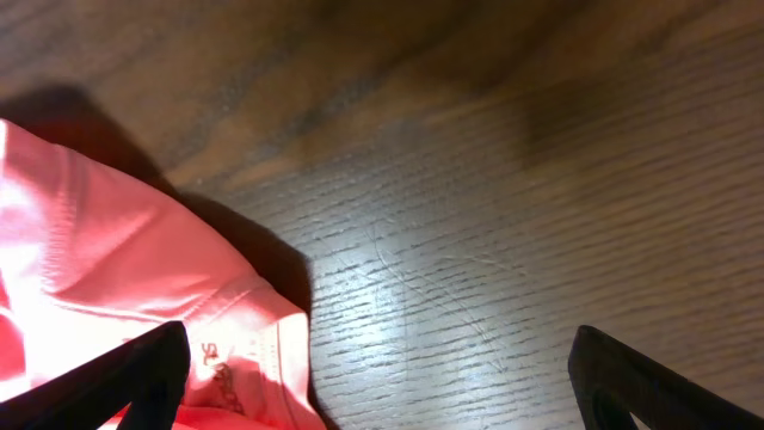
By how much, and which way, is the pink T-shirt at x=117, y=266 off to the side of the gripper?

87mm left

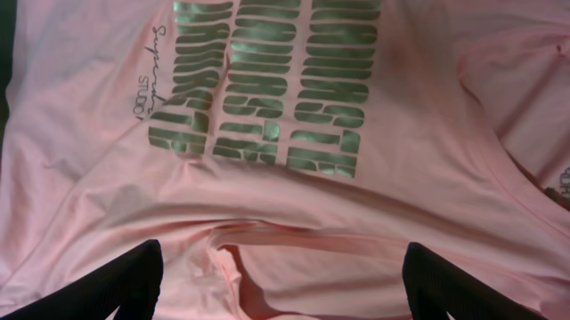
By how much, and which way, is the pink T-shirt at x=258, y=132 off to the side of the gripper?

24mm left

